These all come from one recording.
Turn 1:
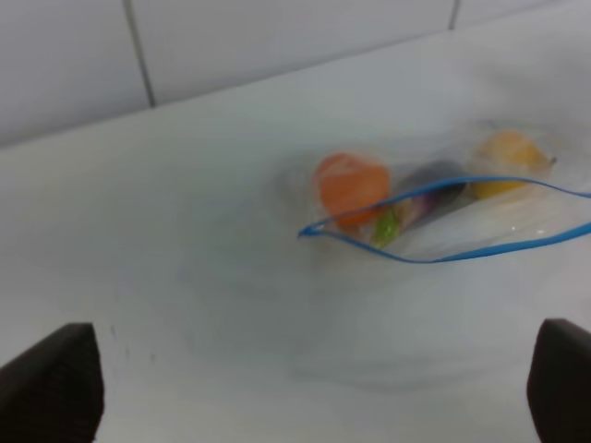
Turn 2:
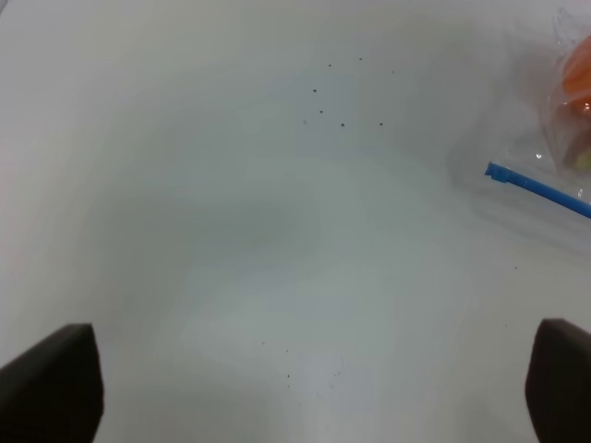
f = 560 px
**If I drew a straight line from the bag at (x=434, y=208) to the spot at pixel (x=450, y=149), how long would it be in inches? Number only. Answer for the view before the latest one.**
3.7

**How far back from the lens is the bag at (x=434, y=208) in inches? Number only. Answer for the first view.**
22.7

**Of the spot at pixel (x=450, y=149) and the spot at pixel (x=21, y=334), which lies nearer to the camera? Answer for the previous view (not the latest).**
spot at pixel (x=21, y=334)

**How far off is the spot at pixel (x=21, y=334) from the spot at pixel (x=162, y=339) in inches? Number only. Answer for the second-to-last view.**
4.6

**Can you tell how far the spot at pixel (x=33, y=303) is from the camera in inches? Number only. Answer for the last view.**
12.9

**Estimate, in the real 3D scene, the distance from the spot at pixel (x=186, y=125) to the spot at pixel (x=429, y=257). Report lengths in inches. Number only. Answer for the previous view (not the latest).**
12.8

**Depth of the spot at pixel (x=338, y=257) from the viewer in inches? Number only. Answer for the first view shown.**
21.0

